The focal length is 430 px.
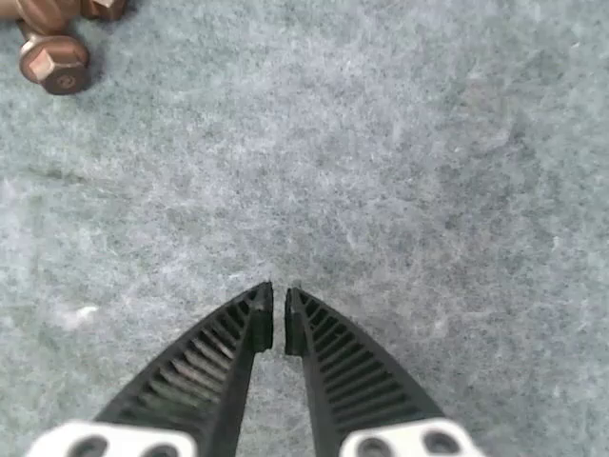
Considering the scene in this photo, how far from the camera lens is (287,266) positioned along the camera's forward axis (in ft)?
0.452

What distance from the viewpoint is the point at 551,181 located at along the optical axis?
0.138m

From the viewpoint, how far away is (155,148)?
142mm

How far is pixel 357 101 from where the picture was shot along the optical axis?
0.142 meters

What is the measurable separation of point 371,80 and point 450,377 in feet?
0.323

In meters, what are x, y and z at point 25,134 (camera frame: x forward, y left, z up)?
(0.143, 0.092, 0.030)

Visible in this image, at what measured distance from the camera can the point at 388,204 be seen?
0.456 ft

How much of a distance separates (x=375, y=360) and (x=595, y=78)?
0.121 m

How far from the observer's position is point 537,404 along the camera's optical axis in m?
0.133

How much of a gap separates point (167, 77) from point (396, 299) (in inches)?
4.12

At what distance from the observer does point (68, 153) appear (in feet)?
0.467

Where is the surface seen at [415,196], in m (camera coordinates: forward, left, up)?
(0.139, -0.037, 0.009)

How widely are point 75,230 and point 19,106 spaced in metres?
0.047

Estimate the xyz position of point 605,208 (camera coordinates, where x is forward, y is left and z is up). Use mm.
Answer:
(137, -97, 5)

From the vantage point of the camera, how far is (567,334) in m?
0.134

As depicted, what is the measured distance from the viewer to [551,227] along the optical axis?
137 millimetres

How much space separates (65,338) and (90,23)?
0.105 meters

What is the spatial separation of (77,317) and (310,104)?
0.102m
